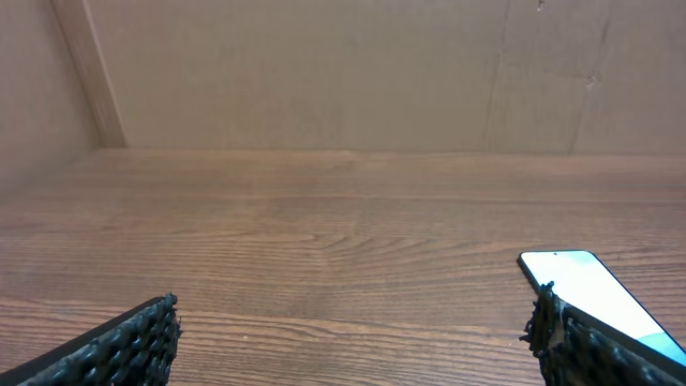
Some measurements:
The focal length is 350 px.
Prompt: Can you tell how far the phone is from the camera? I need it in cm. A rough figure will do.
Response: 31 cm

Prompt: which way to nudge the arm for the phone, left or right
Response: right

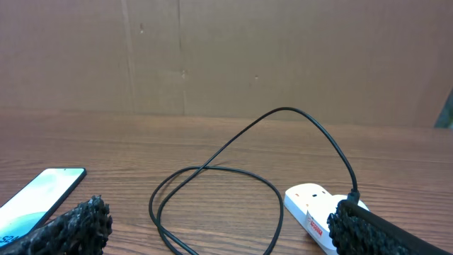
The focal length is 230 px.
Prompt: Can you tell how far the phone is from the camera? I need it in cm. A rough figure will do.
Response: 32 cm

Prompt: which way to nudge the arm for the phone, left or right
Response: left

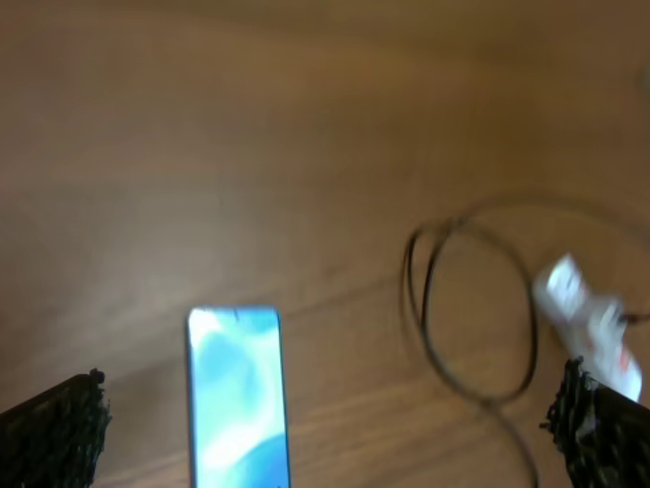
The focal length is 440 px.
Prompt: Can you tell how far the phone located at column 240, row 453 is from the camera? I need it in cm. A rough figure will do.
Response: 34 cm

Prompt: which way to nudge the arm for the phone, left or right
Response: left

